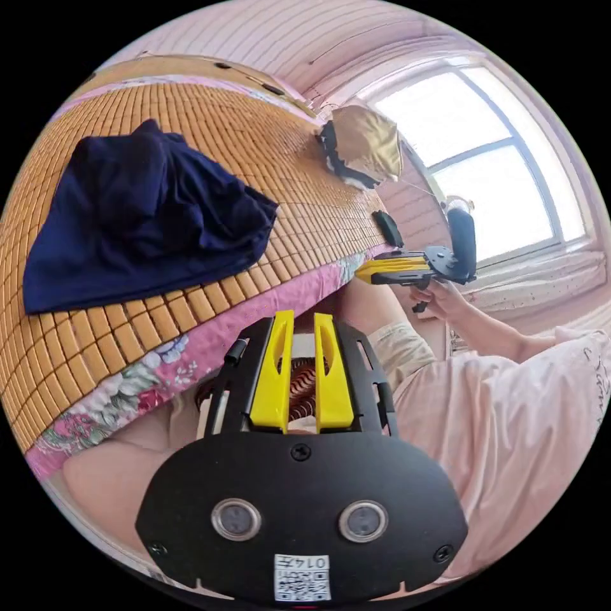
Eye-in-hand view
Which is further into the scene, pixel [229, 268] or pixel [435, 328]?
Pixel [435, 328] is the more distant one.

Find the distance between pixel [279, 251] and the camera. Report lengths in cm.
That's 34.6 centimetres.

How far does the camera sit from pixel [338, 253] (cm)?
The depth is 50.2 centimetres.

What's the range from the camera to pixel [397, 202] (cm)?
148.7 centimetres.

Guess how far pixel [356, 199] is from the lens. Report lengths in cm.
Maybe 73.9 centimetres.

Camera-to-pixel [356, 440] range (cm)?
It's about 4.8 centimetres away.

